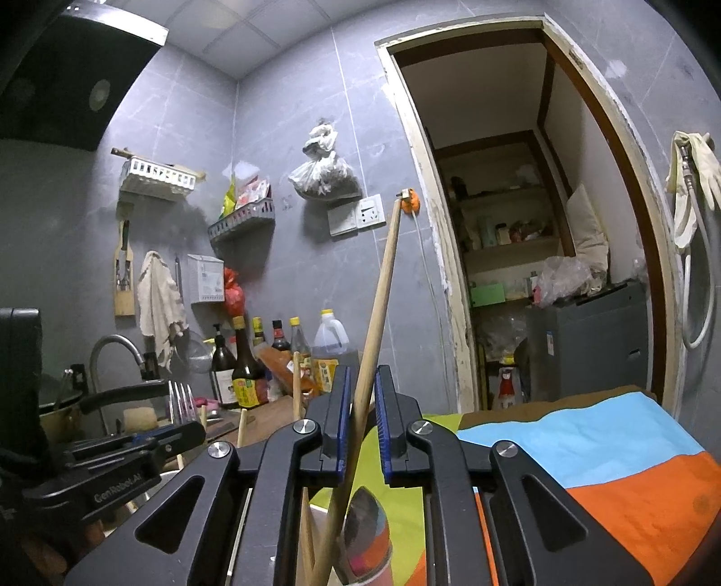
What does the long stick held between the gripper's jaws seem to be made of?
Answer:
It seems to be made of wood.
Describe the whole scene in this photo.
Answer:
A black gripper is in a small kitchen with grey tiled walls, with bottles lined up on a counter and baskets and bags hung on the wall. A colourful cloth covers a surface on the right. Behind it, an open doorway leads to a space with cluttered shelves.
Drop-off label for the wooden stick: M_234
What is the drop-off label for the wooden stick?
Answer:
M_234
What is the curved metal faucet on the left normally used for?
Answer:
It is normally used to supply running water for washing and rinsing.
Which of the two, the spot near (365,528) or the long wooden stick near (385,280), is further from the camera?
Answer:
The long wooden stick
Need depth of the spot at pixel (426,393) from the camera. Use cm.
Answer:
Around 69.8 cm
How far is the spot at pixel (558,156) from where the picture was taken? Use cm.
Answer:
Around 128.6 cm
